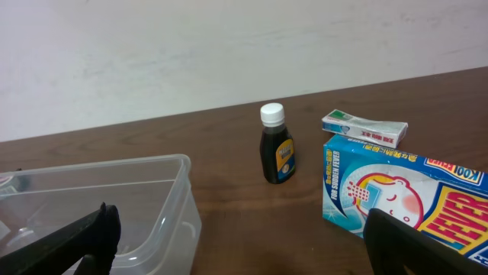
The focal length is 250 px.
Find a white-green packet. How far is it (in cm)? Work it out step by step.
Pixel: (363, 127)
Edges: (323, 121), (402, 136)
Apparent size = √((402 - 323)² + (136 - 121)²) = 80 px
Actual size ≈ 12.0 cm
Depth = focal length · actual size / apparent size = 250 · 12.0 / 80 = 37.5 cm
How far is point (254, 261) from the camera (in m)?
0.26
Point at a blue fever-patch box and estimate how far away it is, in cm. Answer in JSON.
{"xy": [403, 190], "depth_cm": 20.6}
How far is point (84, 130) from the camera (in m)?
0.68
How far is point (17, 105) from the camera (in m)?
0.65
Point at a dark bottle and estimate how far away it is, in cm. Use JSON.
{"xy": [276, 153], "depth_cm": 32.8}
